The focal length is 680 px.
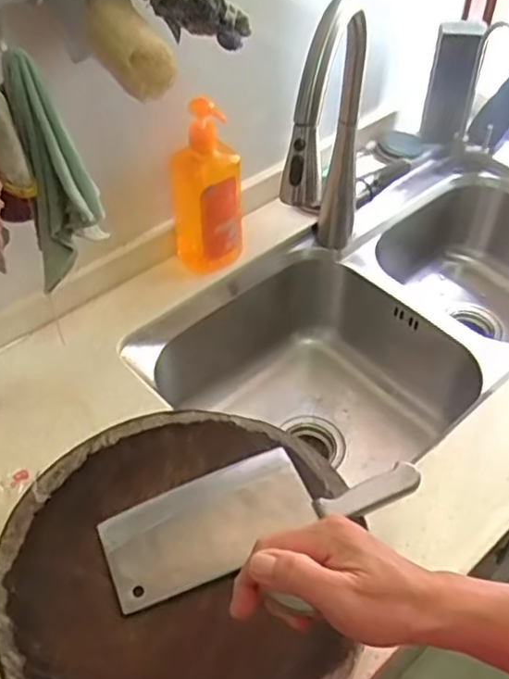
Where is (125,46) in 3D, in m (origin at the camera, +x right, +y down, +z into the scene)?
(-0.113, -0.256, 0.594)

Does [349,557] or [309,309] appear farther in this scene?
[309,309]

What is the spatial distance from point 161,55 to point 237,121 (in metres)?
0.464

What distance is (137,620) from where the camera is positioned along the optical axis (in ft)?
2.061

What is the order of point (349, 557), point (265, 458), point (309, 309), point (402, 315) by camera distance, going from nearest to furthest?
point (349, 557), point (265, 458), point (402, 315), point (309, 309)

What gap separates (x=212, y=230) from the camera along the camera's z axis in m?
0.969

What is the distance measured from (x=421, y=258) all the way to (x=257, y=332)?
0.368 meters

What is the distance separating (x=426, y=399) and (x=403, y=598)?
681mm

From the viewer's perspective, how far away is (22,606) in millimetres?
633

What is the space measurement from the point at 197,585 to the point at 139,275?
0.513m

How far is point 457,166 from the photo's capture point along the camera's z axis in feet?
4.065

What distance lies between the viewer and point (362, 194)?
1.066 m

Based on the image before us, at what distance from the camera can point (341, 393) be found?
1.178 m

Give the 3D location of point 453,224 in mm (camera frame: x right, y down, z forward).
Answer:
(367, -211, 1245)

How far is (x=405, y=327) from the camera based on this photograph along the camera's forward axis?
1.036 meters

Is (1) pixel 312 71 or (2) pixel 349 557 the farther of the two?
(1) pixel 312 71

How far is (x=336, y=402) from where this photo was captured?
1.127 m

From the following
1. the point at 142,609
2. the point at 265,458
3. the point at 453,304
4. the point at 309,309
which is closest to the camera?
the point at 142,609

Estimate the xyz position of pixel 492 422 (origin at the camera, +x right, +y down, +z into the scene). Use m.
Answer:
(0.289, 0.101, 0.817)

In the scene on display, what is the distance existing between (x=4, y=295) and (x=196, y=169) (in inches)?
11.91

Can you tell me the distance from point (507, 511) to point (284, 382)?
546 millimetres

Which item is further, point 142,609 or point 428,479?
point 428,479

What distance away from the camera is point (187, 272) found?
3.373ft
